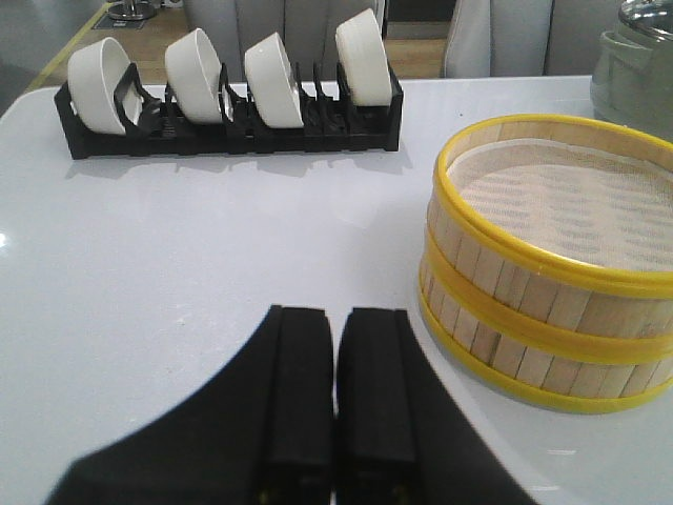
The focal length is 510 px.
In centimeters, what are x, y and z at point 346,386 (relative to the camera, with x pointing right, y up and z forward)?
(0.2, -2.6, 8.7)

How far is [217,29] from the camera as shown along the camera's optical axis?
1.381 metres

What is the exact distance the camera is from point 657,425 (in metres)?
0.368

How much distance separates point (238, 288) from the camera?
0.465 meters

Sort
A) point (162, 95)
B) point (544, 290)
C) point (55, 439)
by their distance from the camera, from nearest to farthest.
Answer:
point (544, 290), point (55, 439), point (162, 95)

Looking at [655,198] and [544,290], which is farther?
[655,198]

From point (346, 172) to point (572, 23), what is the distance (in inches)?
25.63

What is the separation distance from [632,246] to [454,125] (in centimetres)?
39.2

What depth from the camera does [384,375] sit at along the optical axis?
90mm

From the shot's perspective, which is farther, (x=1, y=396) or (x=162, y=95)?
(x=162, y=95)

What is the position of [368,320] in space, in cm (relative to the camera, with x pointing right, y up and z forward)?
(0.7, -1.9, 10.9)

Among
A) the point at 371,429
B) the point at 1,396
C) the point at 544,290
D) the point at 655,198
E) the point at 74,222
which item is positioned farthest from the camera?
the point at 74,222

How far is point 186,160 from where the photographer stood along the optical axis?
0.638m

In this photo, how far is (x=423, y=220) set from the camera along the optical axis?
1.826ft

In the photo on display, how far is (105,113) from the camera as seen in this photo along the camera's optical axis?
1.969ft

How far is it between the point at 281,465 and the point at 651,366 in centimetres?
35.9

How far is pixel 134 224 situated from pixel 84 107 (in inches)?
6.66

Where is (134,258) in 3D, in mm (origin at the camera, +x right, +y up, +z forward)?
(-194, -28, 493)

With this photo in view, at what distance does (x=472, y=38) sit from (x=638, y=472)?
2.622 feet

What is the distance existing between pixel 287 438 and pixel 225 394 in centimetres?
1.2

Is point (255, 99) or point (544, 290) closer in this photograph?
point (544, 290)

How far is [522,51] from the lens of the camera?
1.016 m

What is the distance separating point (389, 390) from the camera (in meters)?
0.085
